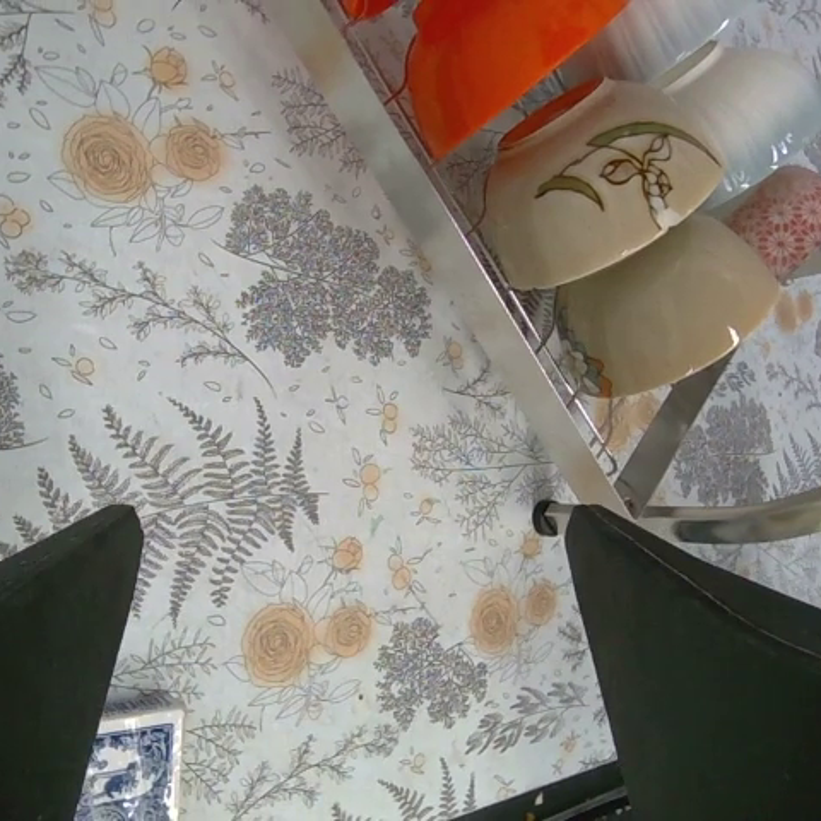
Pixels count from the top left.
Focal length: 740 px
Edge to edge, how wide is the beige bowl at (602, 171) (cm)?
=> Maybe 10.4 cm.
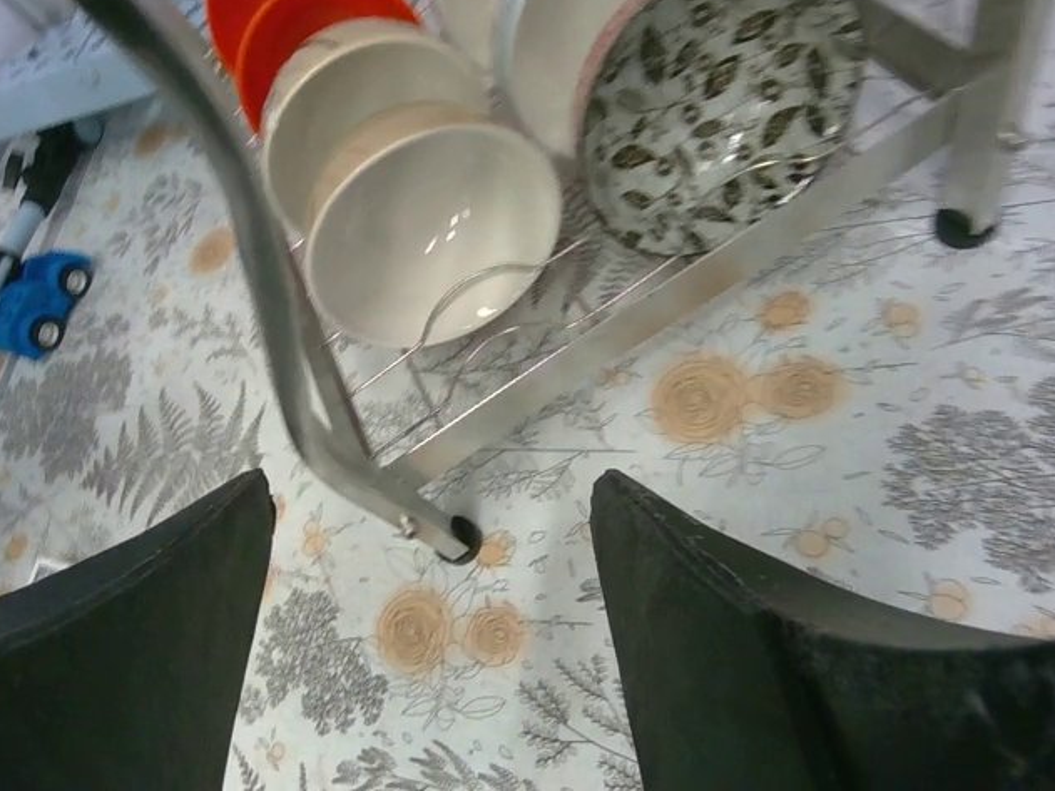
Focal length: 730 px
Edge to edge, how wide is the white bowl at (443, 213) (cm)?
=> Maybe 11.3 cm.
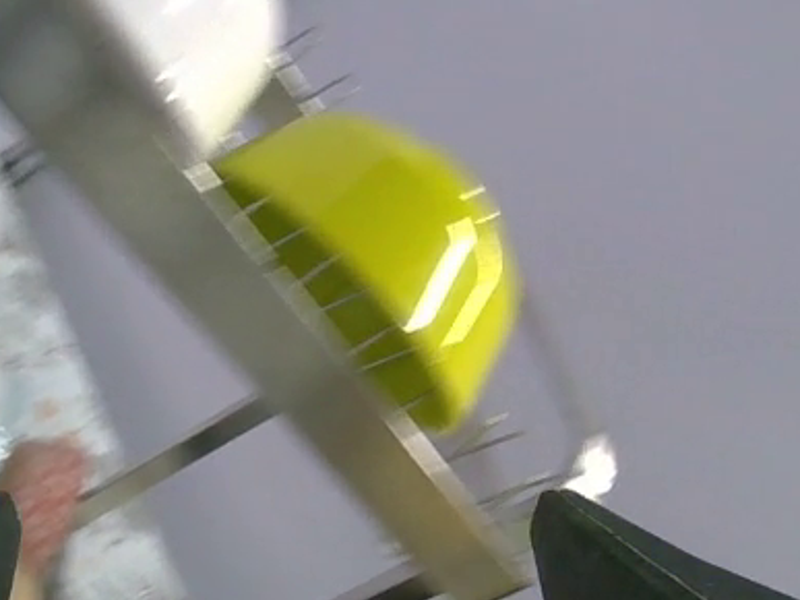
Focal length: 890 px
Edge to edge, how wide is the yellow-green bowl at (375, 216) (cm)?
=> Maybe 5.7 cm.
